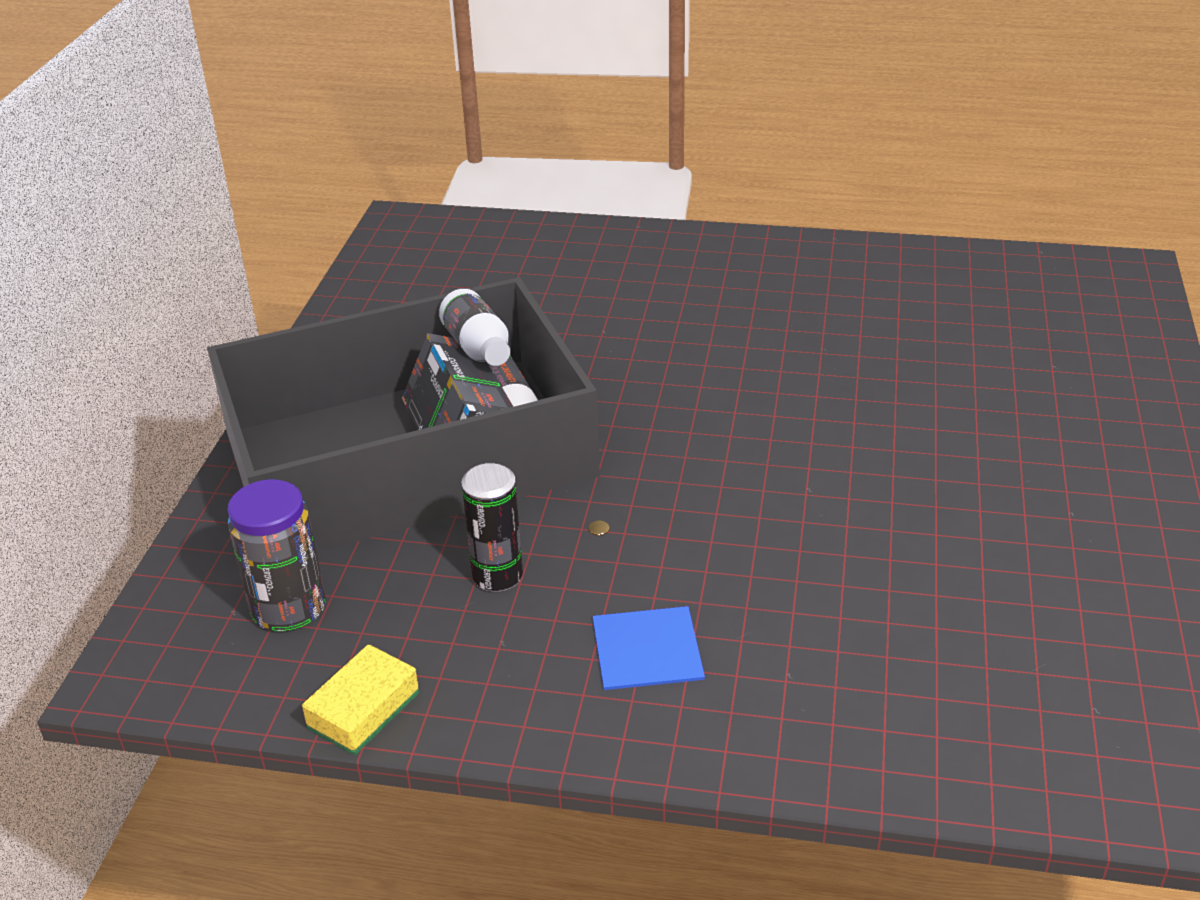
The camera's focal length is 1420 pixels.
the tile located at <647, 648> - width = 0.10 metres.
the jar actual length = 0.15 metres.
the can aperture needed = 0.05 metres.
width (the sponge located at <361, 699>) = 0.07 metres.
